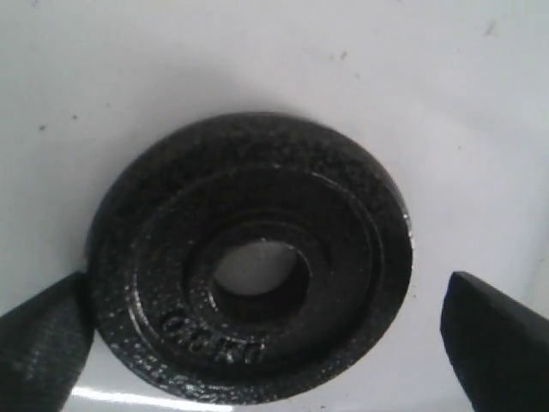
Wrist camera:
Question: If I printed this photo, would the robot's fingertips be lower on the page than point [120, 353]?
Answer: No.

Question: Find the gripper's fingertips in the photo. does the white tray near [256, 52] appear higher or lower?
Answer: Higher.

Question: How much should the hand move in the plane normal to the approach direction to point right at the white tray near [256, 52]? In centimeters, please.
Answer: 0.4 centimeters to the left and 6.6 centimeters up.

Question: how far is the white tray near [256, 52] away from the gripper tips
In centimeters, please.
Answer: 6.8 centimeters.

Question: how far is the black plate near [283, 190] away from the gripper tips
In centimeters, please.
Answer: 3.2 centimeters.

